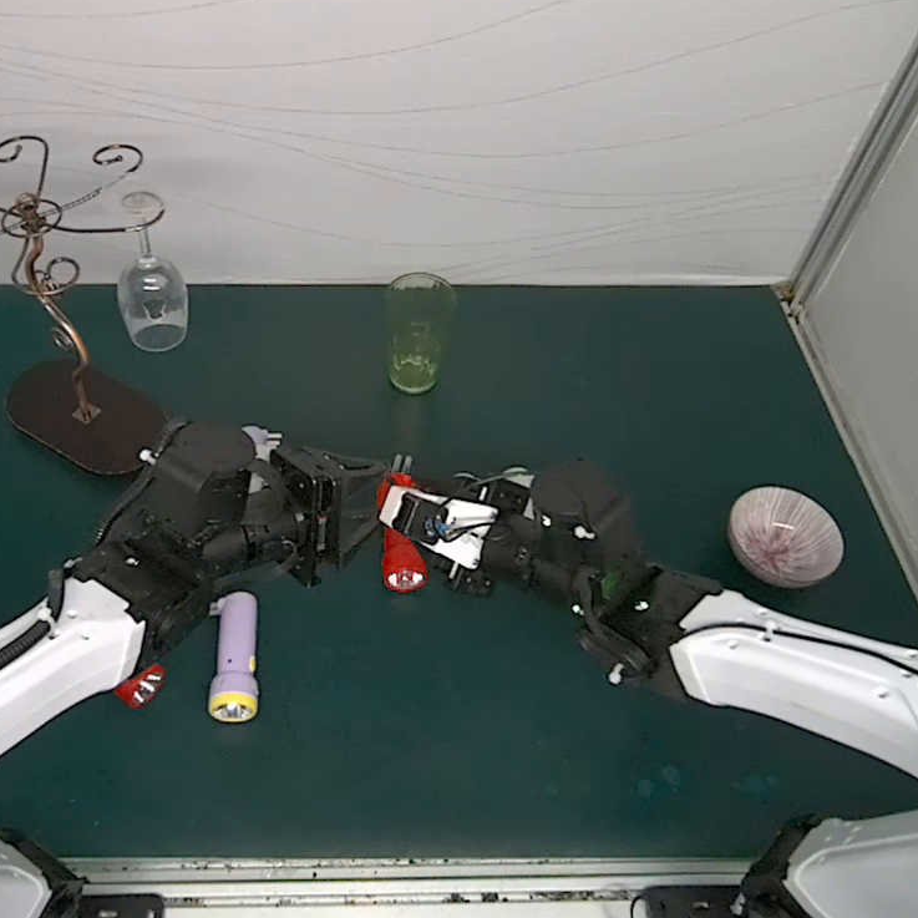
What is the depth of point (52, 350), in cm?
100.0
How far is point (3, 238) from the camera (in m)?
0.847
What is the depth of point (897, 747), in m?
0.494
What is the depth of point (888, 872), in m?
0.560
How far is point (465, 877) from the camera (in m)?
0.811
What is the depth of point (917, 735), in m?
0.473
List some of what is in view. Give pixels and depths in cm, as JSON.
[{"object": "green glass tumbler", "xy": [422, 304], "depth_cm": 106.9}, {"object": "pink striped bowl", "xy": [787, 537], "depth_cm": 98.4}, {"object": "metal wine glass rack", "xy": [94, 419], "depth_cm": 108.6}, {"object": "clear wine glass", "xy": [156, 299], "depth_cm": 91.4}]
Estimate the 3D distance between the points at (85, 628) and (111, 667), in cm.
3.8
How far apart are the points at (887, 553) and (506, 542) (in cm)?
54.3
